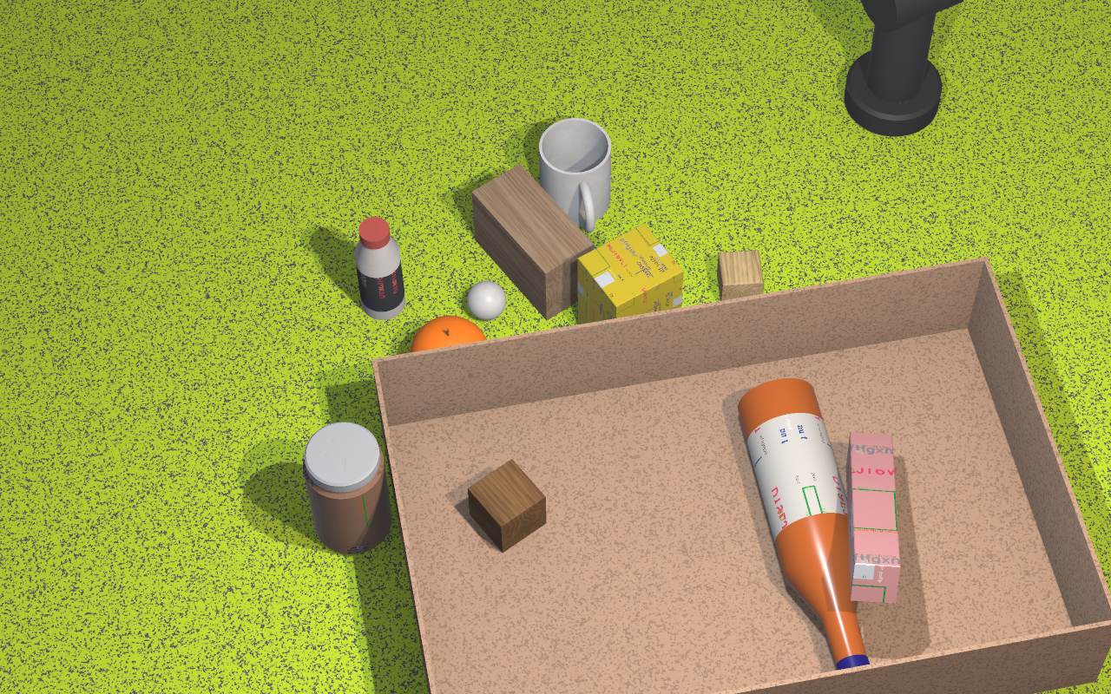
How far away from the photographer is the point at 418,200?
2.419 m

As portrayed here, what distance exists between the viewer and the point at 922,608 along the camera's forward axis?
2147mm

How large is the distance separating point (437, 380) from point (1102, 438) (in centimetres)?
65.0

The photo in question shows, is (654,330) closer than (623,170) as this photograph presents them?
Yes

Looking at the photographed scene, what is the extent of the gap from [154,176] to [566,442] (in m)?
0.548

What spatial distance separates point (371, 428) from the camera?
2266 mm

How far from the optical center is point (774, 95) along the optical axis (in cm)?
249.1

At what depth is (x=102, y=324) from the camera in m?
2.337

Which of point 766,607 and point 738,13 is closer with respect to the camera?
point 766,607

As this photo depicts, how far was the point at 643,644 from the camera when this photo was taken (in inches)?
83.87

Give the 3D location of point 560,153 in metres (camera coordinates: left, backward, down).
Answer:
(-0.005, -2.403, -0.202)

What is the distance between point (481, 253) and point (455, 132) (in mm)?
163

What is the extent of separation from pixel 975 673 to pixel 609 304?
0.490m

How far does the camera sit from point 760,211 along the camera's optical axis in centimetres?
240.6

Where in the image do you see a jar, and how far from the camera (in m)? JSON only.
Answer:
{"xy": [347, 487], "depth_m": 2.084}

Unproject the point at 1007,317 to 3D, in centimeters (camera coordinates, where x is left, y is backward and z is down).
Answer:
(-42.8, -218.5, -2.8)

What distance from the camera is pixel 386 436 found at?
83.46 inches

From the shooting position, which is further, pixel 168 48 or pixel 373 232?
pixel 168 48
